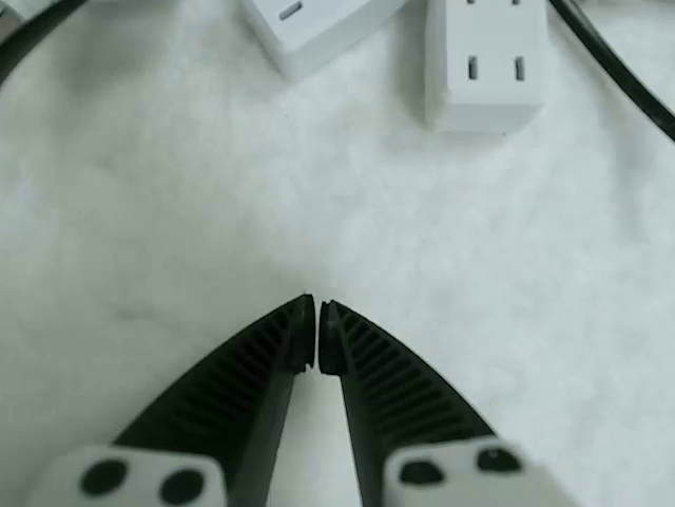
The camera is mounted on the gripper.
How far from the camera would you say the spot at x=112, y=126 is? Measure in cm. 17.2 centimetres or so.
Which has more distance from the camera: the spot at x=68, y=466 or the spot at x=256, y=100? Probably the spot at x=256, y=100.
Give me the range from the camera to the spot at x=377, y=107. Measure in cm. Roughly 17.3 centimetres from the viewpoint.
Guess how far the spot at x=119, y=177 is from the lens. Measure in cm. The camera is 17.0 centimetres from the spot at x=119, y=177.
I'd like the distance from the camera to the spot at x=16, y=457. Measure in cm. Estimated at 16.3 centimetres.
